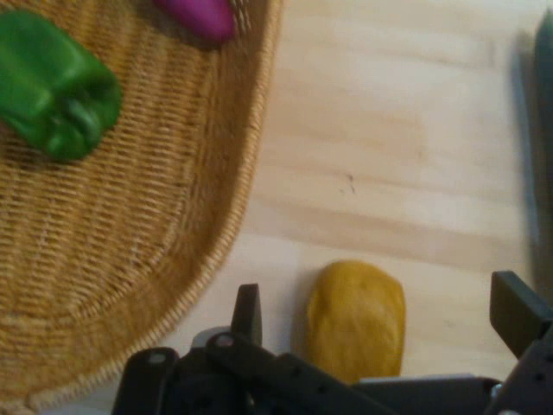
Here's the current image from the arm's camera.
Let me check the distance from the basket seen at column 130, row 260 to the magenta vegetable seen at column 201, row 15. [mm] about 163 mm
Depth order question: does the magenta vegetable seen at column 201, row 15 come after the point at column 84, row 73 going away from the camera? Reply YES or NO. YES
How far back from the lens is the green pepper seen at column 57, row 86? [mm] about 288 mm
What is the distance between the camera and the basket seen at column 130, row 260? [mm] about 323 mm
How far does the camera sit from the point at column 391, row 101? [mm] about 358 mm
